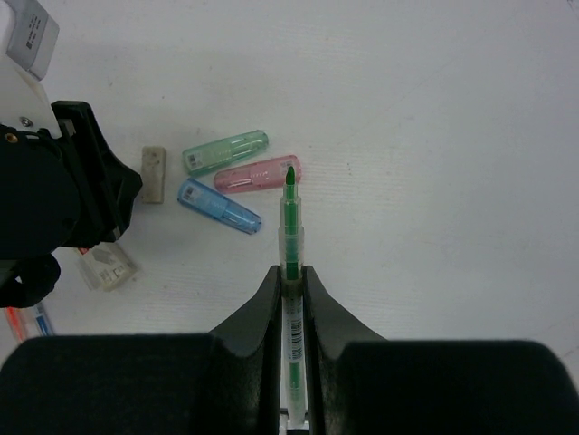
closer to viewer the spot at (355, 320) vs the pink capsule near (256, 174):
the spot at (355, 320)
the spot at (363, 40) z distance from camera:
357 millimeters
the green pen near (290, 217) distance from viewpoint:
128 millimeters
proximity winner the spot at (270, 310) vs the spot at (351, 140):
the spot at (270, 310)
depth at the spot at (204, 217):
353 millimeters
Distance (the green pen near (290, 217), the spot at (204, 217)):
242 millimeters
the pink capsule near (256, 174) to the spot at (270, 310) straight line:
258 millimeters
